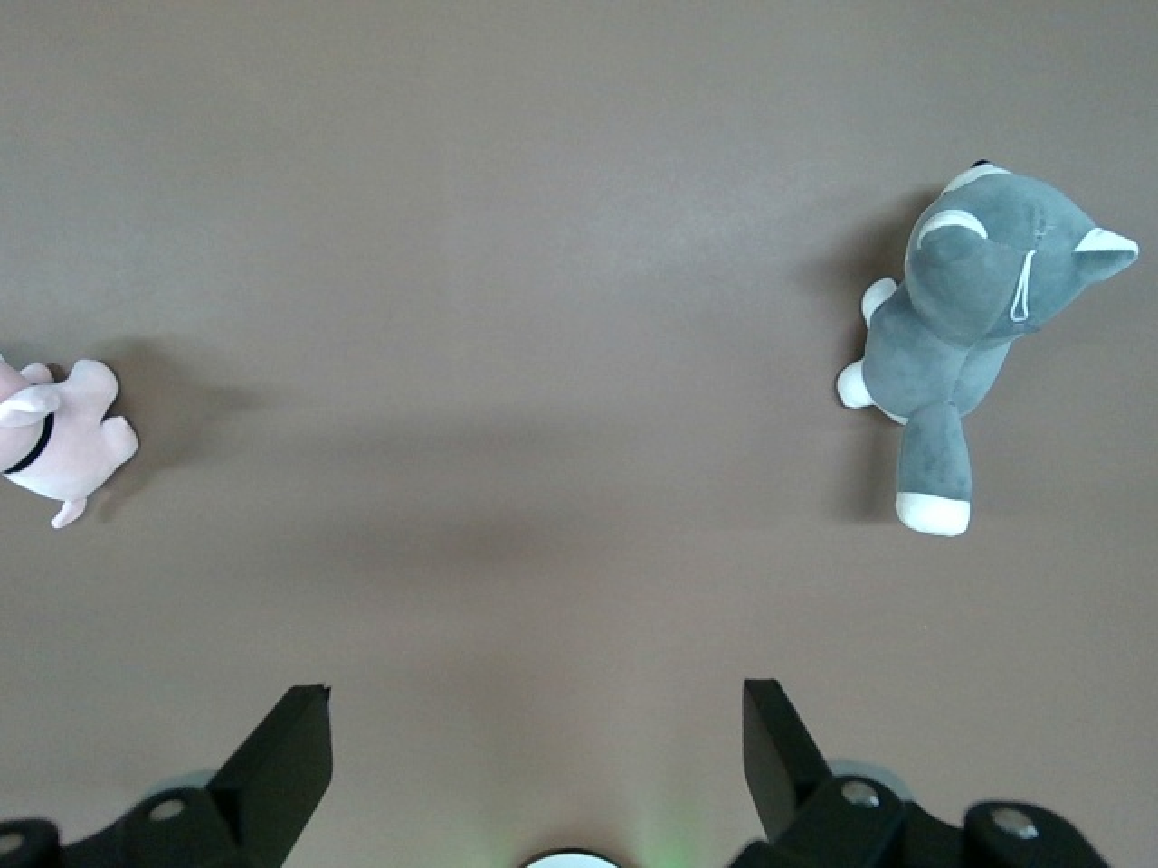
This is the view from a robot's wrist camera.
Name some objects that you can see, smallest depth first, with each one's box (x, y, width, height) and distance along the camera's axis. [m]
- gray plush husky toy: [838, 163, 300, 372]; 0.447 m
- pink plush dog toy: [0, 356, 138, 172]; 0.558 m

